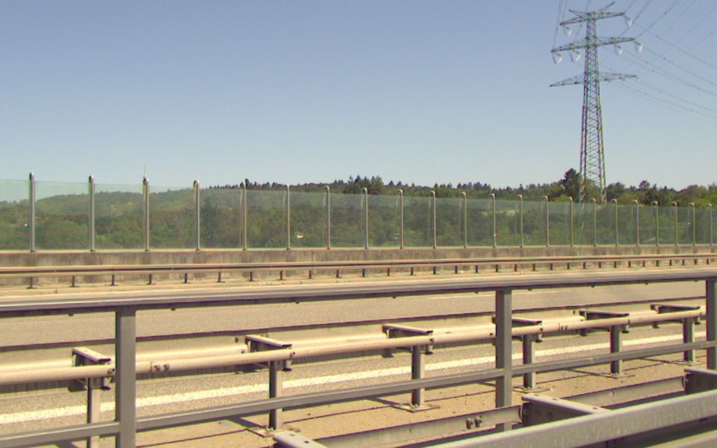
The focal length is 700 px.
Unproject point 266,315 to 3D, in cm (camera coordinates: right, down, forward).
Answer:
(-175, 166, 1314)

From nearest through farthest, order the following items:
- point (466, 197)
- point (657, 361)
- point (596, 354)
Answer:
point (657, 361)
point (596, 354)
point (466, 197)

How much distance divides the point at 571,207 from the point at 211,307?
28.8 metres

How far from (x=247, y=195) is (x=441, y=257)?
951 centimetres

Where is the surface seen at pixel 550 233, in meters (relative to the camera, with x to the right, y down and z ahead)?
(9.78, 0.47, 38.32)

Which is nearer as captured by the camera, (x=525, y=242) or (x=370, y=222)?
(x=370, y=222)

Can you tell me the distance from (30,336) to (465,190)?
2659cm

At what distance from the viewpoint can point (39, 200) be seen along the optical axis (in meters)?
21.8

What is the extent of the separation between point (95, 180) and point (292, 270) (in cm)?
863

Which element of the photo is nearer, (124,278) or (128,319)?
(128,319)

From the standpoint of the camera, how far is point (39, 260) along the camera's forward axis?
2064cm

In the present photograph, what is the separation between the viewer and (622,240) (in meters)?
42.5

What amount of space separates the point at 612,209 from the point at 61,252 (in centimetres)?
3109

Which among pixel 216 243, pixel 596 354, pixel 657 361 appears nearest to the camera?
pixel 657 361

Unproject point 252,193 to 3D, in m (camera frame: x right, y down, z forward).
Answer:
(-4.17, -1.14, 27.09)

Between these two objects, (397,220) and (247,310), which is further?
(397,220)

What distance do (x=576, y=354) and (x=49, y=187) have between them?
1902cm

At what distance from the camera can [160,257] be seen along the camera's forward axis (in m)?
24.4

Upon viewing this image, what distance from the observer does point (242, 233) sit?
2697 centimetres

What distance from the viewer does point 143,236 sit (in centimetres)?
2446

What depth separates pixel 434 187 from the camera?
1306 inches

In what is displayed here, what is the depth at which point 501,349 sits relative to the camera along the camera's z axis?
9253 millimetres

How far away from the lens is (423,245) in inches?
1280
